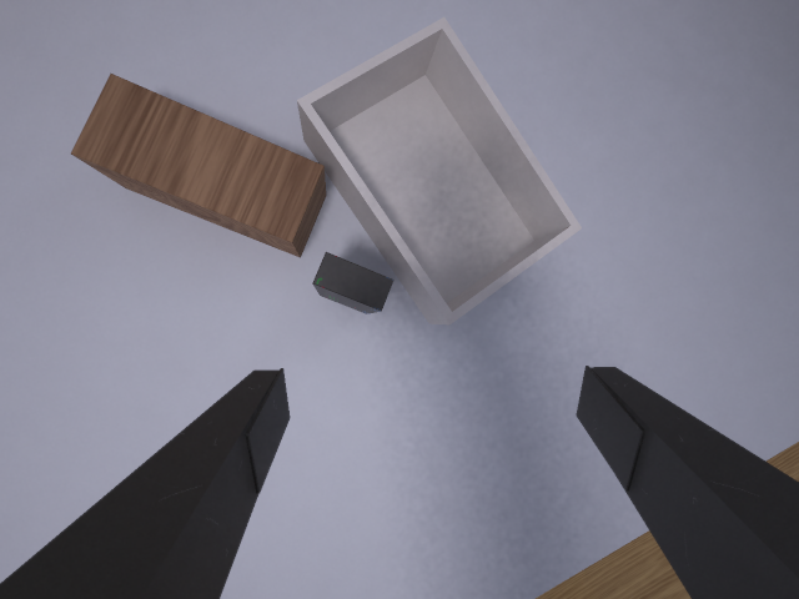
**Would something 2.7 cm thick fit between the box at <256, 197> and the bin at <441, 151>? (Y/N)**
N

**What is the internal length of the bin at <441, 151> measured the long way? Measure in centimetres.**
22.6

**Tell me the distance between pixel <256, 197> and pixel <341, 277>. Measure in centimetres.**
11.7

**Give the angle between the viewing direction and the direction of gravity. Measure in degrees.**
10

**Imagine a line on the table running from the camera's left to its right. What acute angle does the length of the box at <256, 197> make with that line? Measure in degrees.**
21

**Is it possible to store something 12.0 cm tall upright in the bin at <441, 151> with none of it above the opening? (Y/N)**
N

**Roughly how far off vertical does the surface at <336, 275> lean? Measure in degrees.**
90

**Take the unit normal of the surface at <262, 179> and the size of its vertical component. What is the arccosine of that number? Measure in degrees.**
0

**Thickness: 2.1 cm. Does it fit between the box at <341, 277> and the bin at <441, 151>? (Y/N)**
Y

